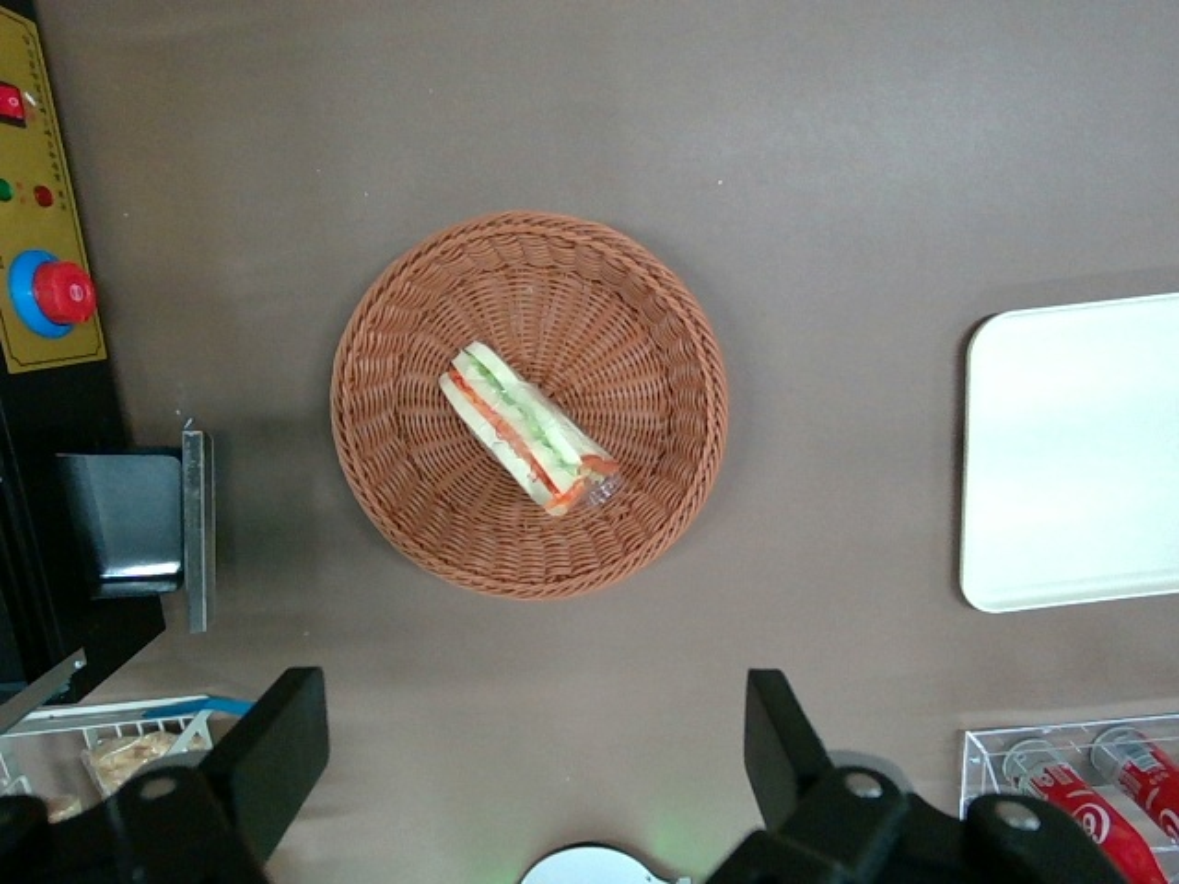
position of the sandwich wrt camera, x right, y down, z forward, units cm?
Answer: (-4.7, -1.3, 48.8)
